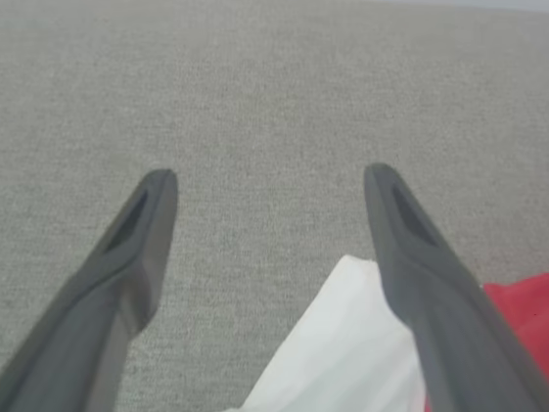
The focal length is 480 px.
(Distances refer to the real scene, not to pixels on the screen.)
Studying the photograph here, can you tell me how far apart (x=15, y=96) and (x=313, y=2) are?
0.270m

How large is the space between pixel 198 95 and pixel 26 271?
15.2 cm

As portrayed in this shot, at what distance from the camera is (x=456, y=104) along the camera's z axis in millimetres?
328

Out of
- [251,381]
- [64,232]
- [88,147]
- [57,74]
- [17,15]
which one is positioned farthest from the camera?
[17,15]

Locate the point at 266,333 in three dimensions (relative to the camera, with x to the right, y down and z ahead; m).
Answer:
(-0.004, 0.057, 0.225)

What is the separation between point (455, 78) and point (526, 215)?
130mm

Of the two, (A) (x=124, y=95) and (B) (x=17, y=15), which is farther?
(B) (x=17, y=15)

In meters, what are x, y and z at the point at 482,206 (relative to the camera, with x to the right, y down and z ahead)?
(0.118, 0.001, 0.270)

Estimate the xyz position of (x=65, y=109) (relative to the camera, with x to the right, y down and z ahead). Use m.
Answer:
(-0.137, -0.063, 0.311)

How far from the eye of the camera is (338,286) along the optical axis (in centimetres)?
23.3

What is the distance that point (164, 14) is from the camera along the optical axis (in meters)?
0.408

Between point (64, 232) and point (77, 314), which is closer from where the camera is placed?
point (77, 314)

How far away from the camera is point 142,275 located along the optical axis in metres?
0.082

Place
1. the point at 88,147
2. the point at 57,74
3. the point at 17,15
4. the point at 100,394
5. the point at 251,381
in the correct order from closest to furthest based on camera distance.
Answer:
the point at 100,394 → the point at 251,381 → the point at 88,147 → the point at 57,74 → the point at 17,15

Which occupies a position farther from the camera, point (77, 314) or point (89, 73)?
point (89, 73)

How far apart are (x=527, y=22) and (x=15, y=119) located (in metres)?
0.439

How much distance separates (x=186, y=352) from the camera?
0.219 metres

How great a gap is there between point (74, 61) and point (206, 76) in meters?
0.101

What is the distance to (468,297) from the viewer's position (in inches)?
2.85

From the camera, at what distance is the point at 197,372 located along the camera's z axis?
21.5 cm

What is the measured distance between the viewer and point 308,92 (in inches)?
12.95

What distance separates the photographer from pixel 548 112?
327 millimetres

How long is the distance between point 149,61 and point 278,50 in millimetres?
99
